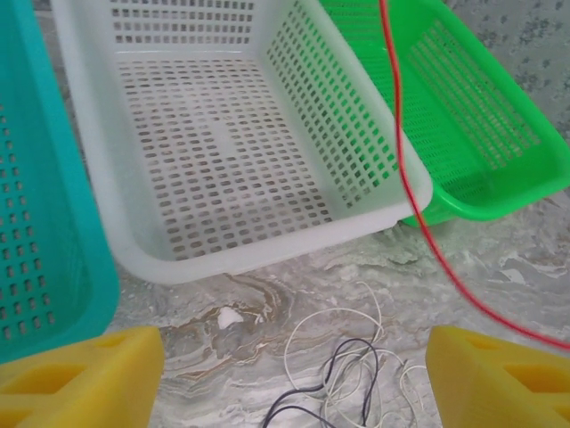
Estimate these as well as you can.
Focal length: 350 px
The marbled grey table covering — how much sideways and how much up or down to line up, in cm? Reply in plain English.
To face the marbled grey table covering head-on, the hand should translate 5.5 cm to the left and 16.7 cm down.

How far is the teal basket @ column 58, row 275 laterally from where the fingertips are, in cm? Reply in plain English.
The left/right gap between the gripper fingers and the teal basket @ column 58, row 275 measures 18.5 cm to the left.

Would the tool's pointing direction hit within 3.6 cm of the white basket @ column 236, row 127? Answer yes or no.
no

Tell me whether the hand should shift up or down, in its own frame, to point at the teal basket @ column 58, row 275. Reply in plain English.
To aim directly at the teal basket @ column 58, row 275, the end effector must shift, in its own frame, down.

